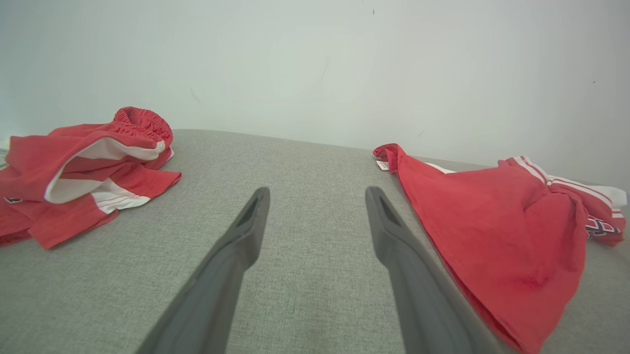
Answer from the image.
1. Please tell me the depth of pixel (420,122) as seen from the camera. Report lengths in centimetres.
59.4 cm.
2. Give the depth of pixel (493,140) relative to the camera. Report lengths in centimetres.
60.7 cm.
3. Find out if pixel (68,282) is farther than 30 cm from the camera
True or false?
False.
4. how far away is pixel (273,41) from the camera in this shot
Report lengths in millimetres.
519 mm.
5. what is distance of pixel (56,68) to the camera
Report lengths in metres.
0.551 m.
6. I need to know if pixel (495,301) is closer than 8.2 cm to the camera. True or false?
False.
